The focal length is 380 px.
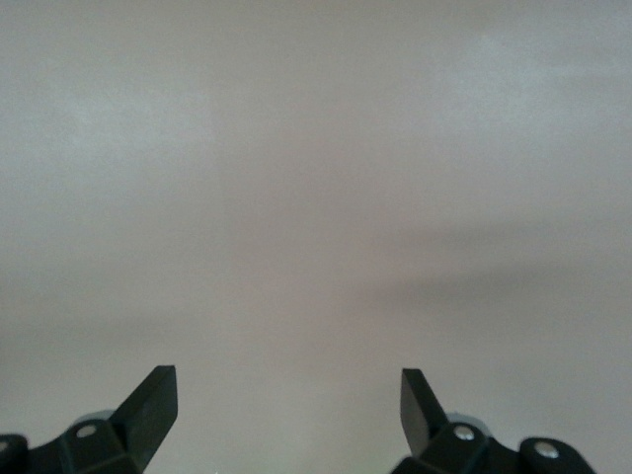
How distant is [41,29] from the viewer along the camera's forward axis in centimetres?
46.5

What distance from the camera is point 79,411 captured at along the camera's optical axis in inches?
22.17

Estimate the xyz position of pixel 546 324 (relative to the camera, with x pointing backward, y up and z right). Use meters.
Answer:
(-0.567, -0.129, 0.341)

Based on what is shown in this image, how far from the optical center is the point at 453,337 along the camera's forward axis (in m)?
0.565

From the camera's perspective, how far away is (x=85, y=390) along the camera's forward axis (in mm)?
557

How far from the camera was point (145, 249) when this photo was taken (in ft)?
1.711

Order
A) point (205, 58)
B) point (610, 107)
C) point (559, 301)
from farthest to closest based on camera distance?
point (559, 301), point (610, 107), point (205, 58)

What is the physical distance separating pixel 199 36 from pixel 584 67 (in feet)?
1.644

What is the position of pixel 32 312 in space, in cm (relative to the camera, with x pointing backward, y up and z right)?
(-53.1, -10.4, -40.2)

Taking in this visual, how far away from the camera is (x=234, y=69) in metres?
0.483

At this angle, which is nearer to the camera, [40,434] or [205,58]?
[205,58]

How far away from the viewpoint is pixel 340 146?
50.7cm

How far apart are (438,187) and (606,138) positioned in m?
0.241

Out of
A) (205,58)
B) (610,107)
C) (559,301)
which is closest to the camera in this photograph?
(205,58)

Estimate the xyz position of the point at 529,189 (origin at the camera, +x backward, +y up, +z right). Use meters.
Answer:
(-0.528, 0.069, 0.294)

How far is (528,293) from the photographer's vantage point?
557mm

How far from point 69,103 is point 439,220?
1.675 ft

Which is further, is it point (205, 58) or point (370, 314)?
point (370, 314)

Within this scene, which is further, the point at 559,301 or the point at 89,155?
the point at 559,301

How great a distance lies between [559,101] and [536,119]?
38 millimetres

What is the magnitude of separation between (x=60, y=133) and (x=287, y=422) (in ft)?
1.683

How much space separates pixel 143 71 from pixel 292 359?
43.8 centimetres

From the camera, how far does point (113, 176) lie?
502 mm
